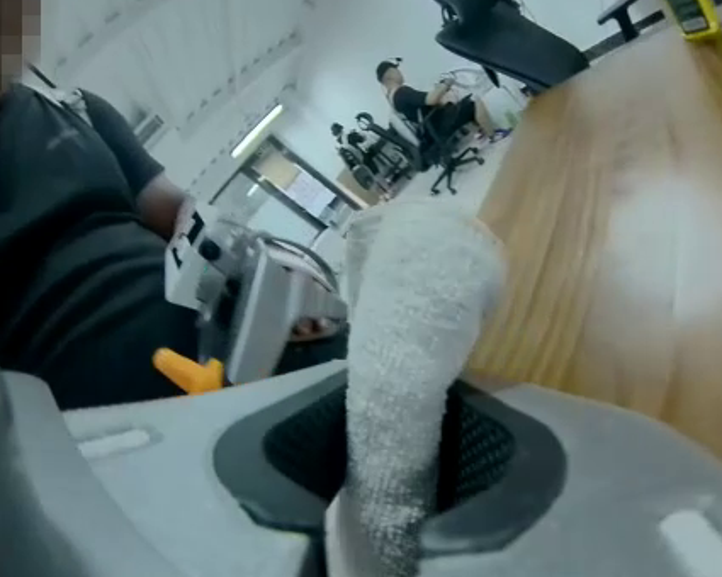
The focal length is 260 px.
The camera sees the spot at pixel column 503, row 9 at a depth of 0.46 m.
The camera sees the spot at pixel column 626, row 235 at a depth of 0.11 m.
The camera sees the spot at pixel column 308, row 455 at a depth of 0.09 m.
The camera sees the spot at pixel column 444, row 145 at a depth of 1.90 m.
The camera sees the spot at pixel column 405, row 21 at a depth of 1.70 m.
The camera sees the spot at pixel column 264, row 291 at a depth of 0.14 m.
